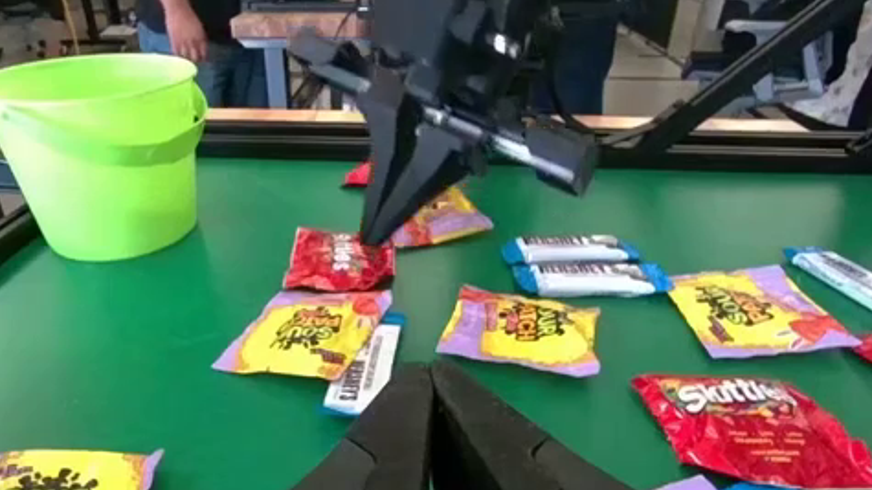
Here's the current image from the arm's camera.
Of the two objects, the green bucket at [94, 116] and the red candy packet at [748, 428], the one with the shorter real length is the red candy packet.
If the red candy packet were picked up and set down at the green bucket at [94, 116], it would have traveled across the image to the left.
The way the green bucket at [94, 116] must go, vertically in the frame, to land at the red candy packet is down.
